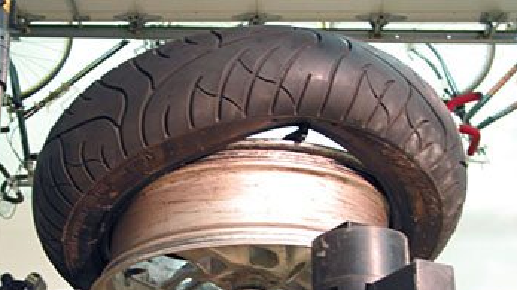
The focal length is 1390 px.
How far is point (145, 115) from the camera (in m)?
2.127
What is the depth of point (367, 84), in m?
2.115
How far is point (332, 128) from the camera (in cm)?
213.4
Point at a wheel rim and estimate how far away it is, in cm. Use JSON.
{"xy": [231, 241], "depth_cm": 211.4}
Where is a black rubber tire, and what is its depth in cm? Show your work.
Position in the image: (239, 107)
Opposite edges: (42, 152), (447, 110)
Span in the image = sqrt((447 - 42)**2 + (152 - 110)**2) = 407 px
True span ~ 63.1 cm
Depth = focal length * true span / span in the image = 1390 * 63.1 / 407 = 215.5 cm
